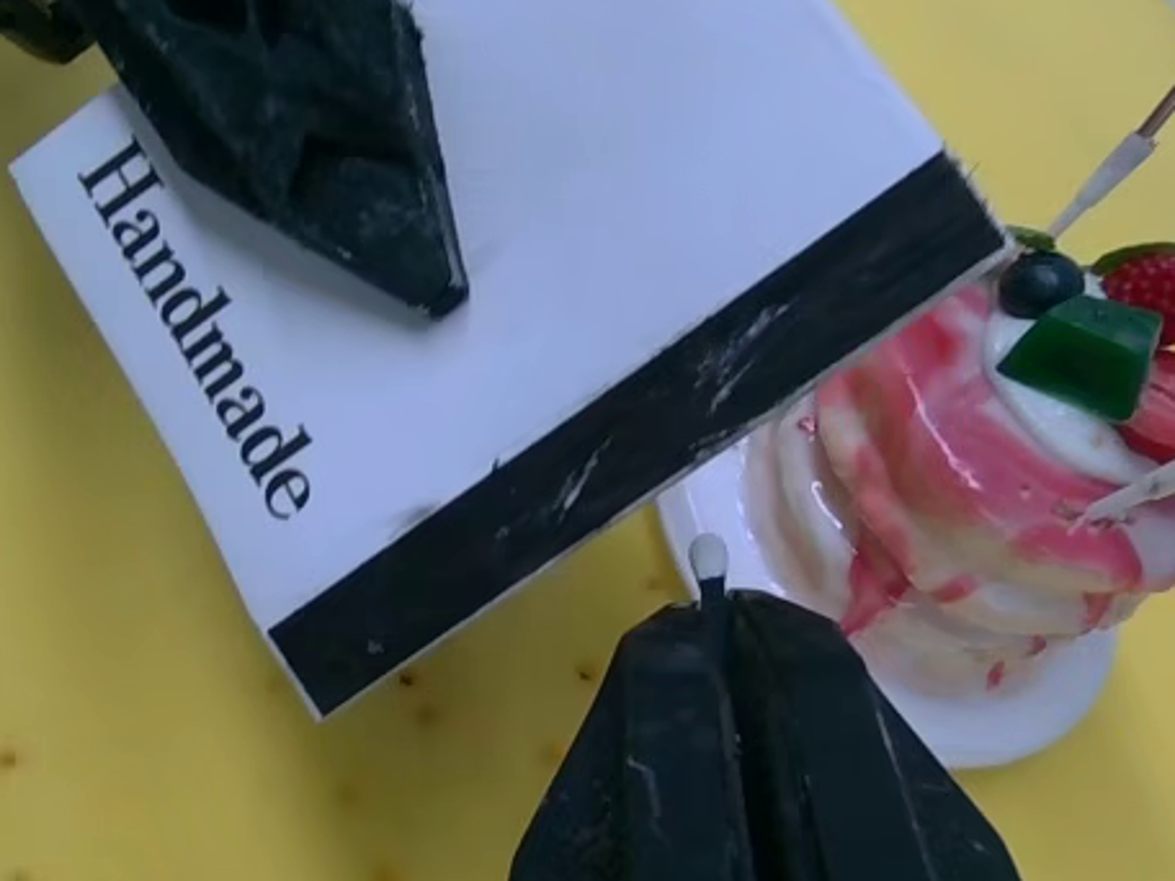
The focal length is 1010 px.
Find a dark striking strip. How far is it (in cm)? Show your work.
Position in the image: (923, 233)
Endpoints: (299, 679), (975, 198)
Size in pixels = √((975 - 299)² + (679 - 198)²) = 830 px
Physical size ≈ 8.1 cm
Distance = focal length · physical size / size in pixels = 1010 · 8.1 / 830 = 9.9 cm
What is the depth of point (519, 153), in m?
0.102
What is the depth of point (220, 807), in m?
0.174
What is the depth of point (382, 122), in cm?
9.8
